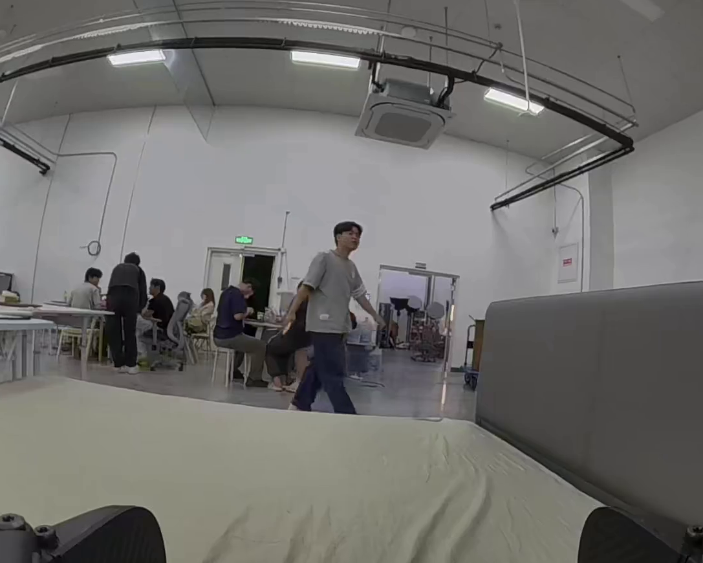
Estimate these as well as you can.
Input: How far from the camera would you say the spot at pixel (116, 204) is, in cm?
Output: It's about 683.0 cm away.
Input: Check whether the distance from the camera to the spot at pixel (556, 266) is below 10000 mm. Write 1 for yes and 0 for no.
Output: 1
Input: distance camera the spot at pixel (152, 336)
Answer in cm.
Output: About 434.3 cm from the camera.
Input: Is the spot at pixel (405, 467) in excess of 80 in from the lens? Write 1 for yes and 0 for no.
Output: 0
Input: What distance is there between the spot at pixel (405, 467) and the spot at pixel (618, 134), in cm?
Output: 536.8 cm or so.
